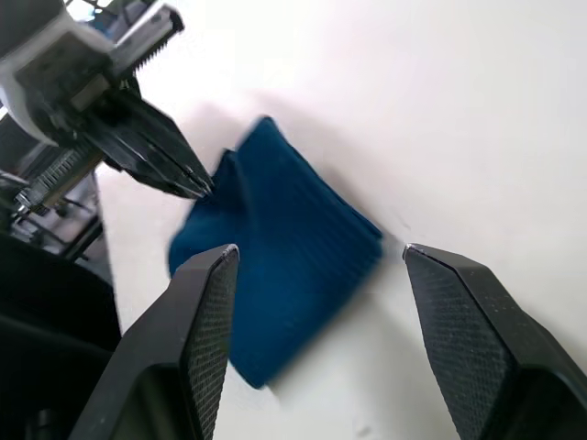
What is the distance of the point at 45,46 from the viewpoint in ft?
0.499

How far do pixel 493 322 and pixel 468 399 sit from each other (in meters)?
0.018

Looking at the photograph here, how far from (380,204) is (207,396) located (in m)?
0.115

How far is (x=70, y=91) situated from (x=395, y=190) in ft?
0.494

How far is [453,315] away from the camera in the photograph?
75mm

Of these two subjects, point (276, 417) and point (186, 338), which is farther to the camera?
point (276, 417)

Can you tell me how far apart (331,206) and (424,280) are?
0.214 ft

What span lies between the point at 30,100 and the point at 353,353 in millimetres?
182

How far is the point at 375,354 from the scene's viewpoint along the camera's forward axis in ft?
0.430

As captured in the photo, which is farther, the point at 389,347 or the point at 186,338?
the point at 389,347

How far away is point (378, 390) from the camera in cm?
12.4

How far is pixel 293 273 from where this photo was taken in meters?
0.152

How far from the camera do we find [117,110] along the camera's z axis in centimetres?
16.3

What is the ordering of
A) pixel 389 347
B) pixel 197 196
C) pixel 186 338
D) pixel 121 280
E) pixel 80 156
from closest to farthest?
pixel 186 338 → pixel 389 347 → pixel 197 196 → pixel 80 156 → pixel 121 280

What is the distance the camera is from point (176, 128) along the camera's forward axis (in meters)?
0.162

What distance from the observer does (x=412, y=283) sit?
10.0 centimetres

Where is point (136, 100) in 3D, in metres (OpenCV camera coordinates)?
(-0.072, -0.057, 0.166)

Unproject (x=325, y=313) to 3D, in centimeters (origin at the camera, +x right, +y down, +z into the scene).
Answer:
(1.3, 3.6, 14.2)

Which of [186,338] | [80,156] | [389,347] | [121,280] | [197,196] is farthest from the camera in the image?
[121,280]

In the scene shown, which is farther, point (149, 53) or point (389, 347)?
point (149, 53)

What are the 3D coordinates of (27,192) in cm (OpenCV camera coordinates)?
(-13.3, -1.5, 17.9)

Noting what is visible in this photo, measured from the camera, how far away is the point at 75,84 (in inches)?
6.16

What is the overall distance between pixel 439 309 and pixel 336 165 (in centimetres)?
11.5
